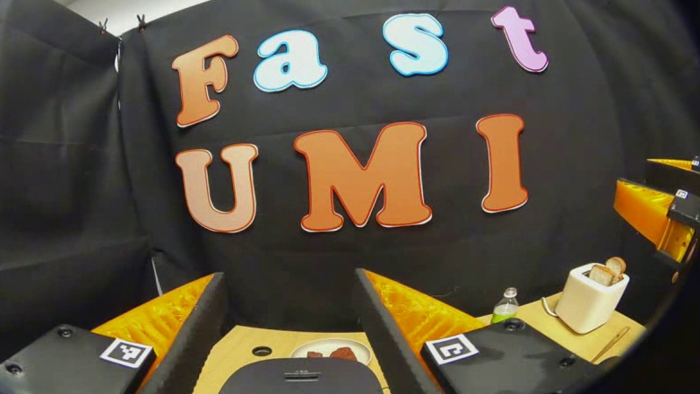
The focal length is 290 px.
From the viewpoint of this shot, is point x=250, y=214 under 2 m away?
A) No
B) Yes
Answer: B
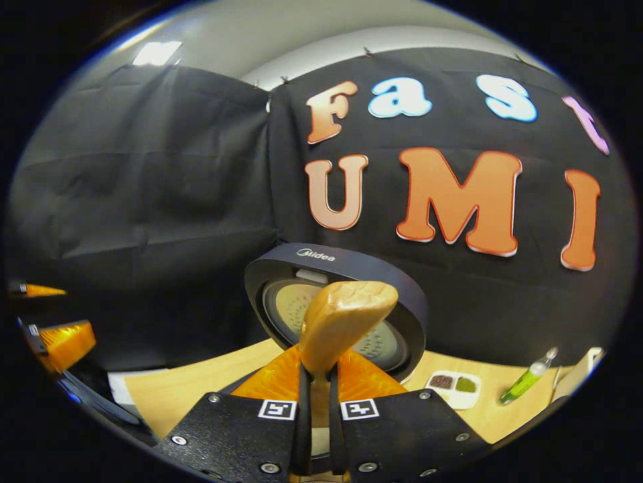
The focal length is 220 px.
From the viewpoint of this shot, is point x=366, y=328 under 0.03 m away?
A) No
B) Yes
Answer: A
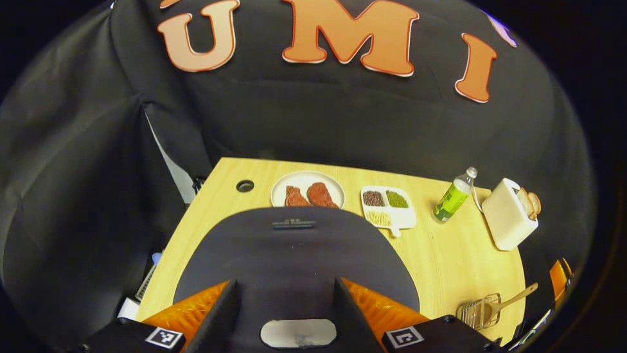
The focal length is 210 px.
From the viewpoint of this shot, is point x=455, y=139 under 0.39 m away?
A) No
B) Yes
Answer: A
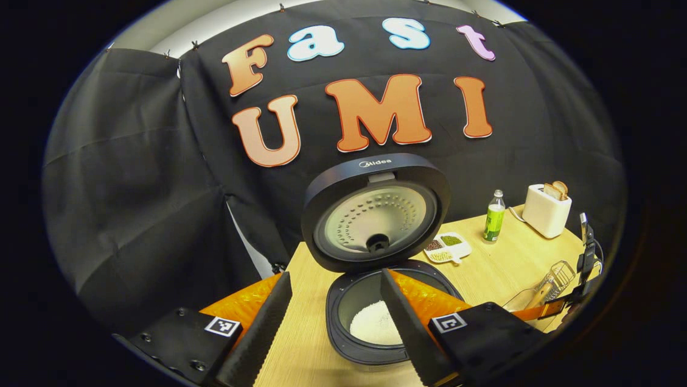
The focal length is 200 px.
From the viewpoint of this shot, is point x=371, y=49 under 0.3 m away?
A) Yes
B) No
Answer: B
